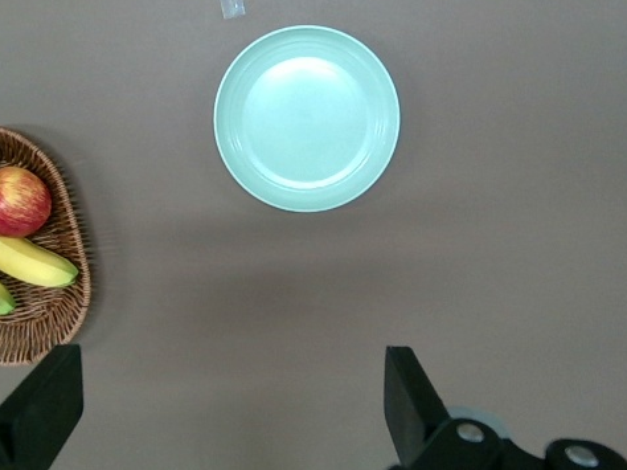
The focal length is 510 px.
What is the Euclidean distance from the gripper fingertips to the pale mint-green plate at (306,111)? My estimate: 41.8 cm.
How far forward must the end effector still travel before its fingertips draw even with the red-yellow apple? Approximately 36.4 cm.
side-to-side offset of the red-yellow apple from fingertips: 25.4 cm to the left, approximately.
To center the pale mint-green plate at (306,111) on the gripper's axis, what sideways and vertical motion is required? Move the gripper 5.2 cm to the right and 8.3 cm up.
